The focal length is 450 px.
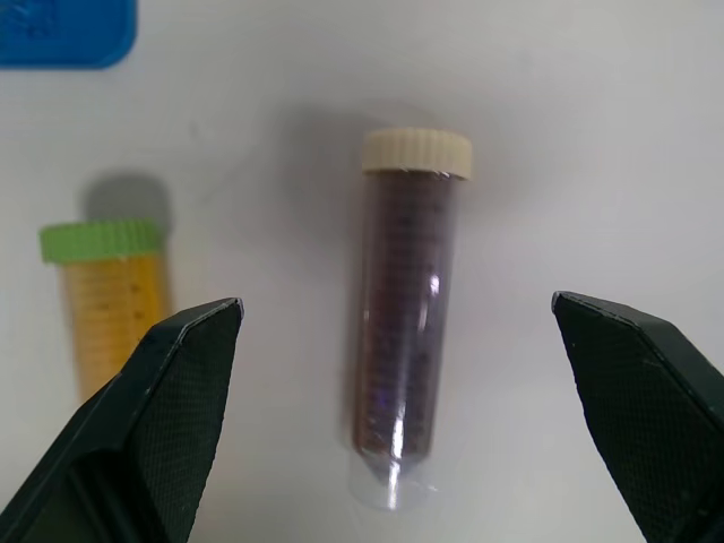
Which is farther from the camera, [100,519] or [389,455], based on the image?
[389,455]

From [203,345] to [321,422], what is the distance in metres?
0.100

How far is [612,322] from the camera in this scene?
0.255 feet

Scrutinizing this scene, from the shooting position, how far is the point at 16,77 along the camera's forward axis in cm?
16.5

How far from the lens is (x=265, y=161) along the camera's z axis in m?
0.162

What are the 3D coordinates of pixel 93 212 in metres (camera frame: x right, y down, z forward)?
(-0.101, -0.022, 0.169)

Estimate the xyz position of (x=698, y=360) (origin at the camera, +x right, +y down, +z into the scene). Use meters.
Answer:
(0.051, 0.014, 0.065)

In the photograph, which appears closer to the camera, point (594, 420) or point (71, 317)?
point (594, 420)

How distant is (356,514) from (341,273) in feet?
0.302

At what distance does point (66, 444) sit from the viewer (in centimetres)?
5.6

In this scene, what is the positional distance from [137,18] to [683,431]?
199mm

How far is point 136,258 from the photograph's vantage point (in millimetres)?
149

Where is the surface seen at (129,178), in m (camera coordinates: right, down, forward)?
(-0.086, -0.034, 0.167)

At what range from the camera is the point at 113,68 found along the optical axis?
0.163 metres

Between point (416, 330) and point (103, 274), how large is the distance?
0.347ft

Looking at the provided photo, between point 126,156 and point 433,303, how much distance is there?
0.414 feet

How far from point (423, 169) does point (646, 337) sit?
0.079m

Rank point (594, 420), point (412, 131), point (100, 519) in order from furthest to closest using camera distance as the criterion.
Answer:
point (412, 131), point (594, 420), point (100, 519)

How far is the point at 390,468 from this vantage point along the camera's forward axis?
15.6 cm

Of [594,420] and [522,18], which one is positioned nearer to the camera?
[594,420]

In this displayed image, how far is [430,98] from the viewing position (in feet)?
0.519

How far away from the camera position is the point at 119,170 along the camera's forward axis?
167mm

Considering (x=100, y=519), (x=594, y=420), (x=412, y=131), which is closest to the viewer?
(x=100, y=519)
